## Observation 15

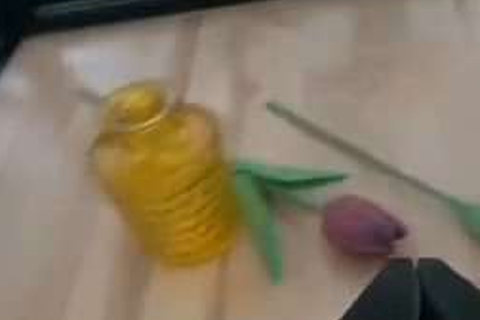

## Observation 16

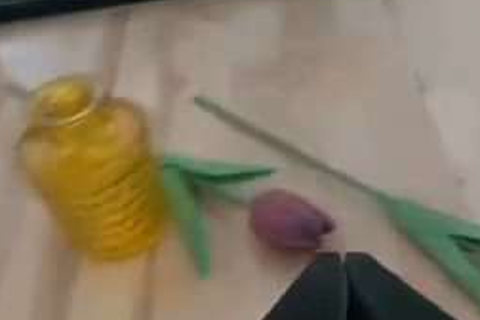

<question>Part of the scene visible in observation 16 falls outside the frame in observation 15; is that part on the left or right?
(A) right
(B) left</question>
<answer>(A)</answer>
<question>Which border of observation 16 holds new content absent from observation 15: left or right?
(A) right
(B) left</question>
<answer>(A)</answer>
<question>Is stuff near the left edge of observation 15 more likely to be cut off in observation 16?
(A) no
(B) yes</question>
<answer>(B)</answer>
